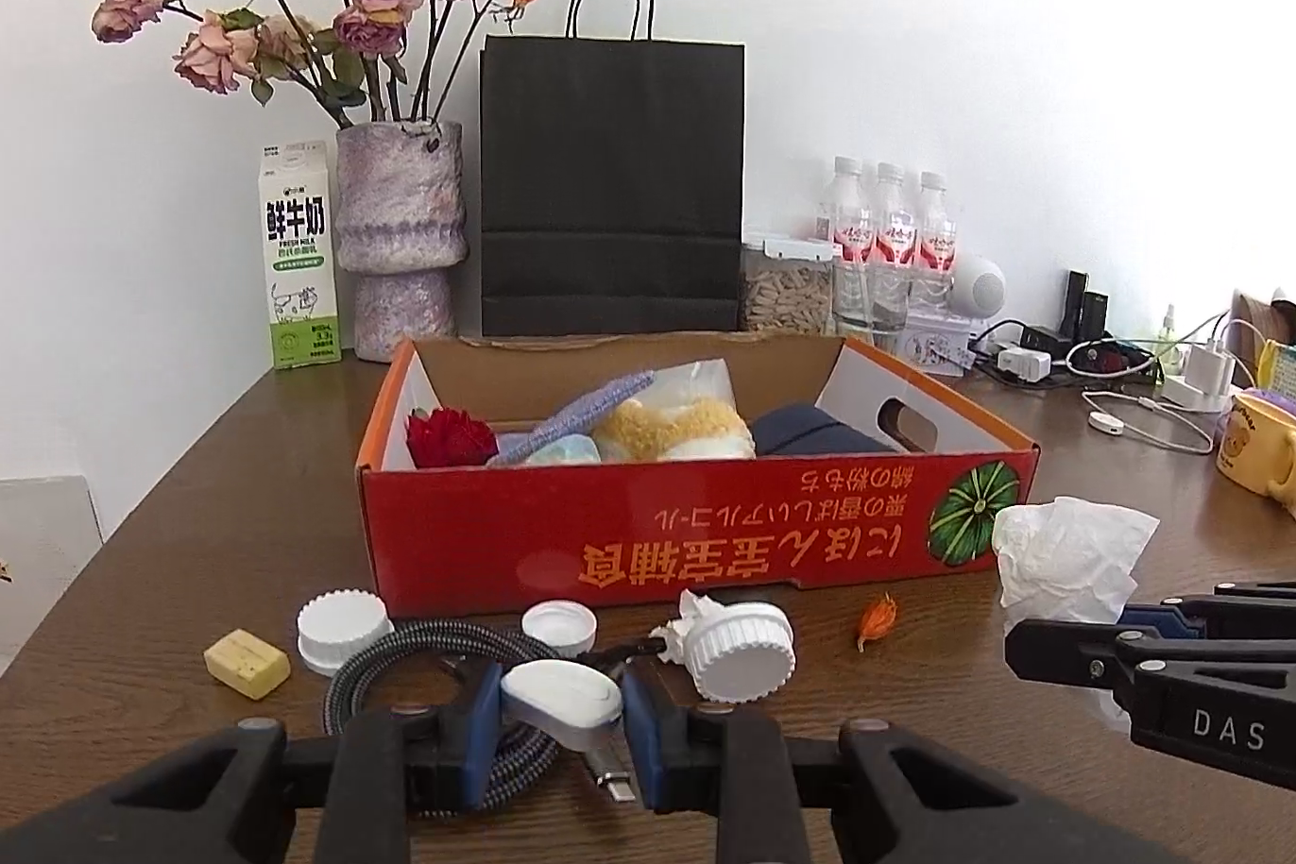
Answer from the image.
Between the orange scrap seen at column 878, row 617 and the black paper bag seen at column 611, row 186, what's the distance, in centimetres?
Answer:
About 50.3 cm
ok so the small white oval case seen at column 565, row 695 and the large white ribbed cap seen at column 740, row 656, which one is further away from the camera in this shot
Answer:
The large white ribbed cap
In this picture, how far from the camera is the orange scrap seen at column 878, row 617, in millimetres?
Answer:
About 285 mm
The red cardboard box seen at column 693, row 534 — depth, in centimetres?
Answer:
About 29.6 cm
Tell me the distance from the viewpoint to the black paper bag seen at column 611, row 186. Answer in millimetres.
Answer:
About 629 mm
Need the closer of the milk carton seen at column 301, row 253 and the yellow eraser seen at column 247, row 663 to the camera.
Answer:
The yellow eraser
